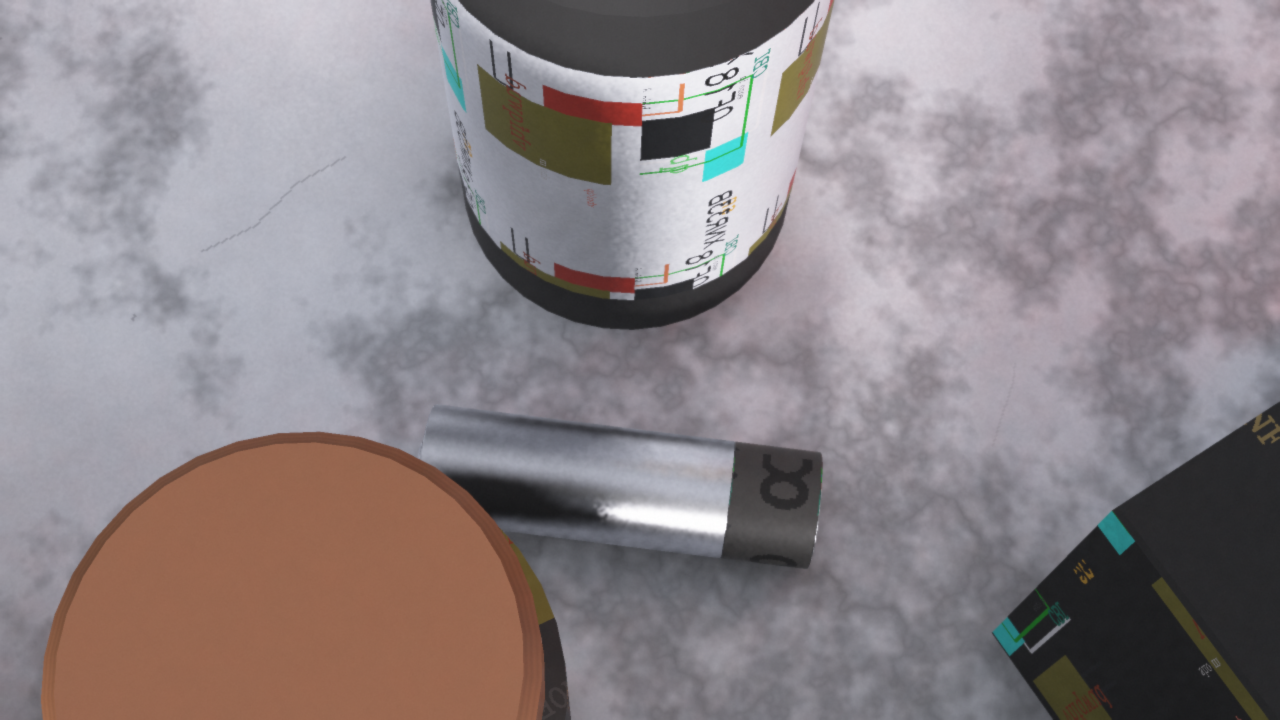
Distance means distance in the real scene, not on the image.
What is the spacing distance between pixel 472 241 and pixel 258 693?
6.33 inches

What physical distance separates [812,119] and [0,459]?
0.169 metres

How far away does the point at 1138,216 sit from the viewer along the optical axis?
34.8 cm

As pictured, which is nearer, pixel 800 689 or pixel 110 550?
pixel 110 550

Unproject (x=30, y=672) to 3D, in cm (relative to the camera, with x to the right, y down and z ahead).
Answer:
(-10.8, 5.5, 31.2)

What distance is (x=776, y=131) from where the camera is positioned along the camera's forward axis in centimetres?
28.4

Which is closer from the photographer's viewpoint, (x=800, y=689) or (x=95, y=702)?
(x=95, y=702)

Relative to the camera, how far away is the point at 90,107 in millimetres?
352

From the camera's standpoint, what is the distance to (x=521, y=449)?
0.306m

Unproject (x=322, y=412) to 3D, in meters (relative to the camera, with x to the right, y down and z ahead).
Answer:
(-0.059, 0.010, 0.330)

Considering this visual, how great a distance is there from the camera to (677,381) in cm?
33.3

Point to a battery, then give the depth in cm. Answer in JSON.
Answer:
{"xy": [632, 485], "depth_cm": 30.4}

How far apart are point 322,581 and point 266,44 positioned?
0.186 m

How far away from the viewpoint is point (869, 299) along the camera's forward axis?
340 millimetres

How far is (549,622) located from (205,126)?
6.79 inches

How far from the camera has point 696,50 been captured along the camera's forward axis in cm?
24.3

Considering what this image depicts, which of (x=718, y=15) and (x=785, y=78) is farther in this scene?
(x=785, y=78)

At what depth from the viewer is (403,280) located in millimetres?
340
